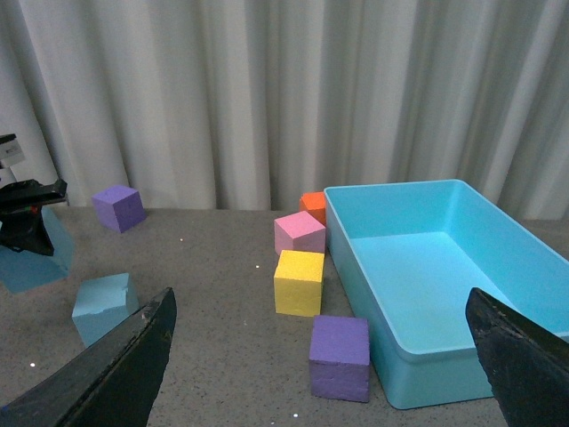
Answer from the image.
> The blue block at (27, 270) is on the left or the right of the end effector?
left
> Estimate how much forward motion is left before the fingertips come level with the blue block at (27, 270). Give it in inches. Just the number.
8.2
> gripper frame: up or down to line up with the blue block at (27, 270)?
down
